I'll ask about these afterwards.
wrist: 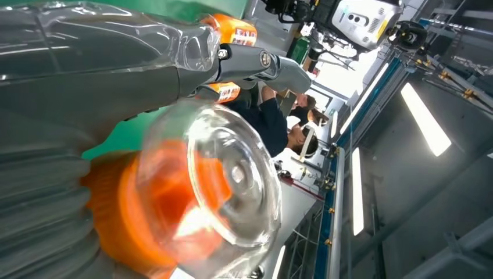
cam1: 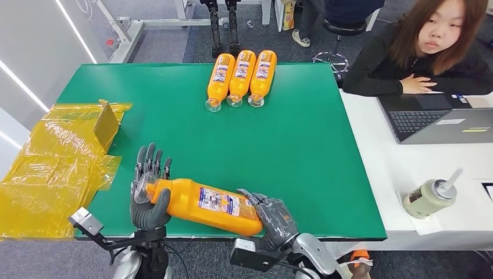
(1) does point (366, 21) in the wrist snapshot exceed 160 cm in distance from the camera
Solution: no
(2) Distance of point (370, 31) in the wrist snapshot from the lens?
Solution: 76.9 cm from the camera.
